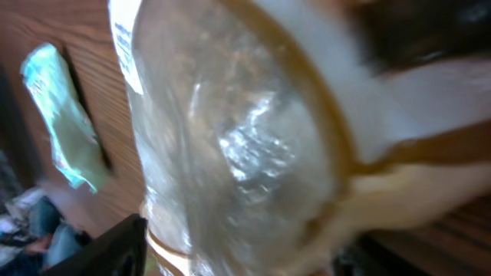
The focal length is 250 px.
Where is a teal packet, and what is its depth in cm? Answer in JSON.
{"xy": [75, 149], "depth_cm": 21.0}
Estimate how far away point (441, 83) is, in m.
0.061
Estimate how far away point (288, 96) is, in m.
0.088
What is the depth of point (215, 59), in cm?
10.2
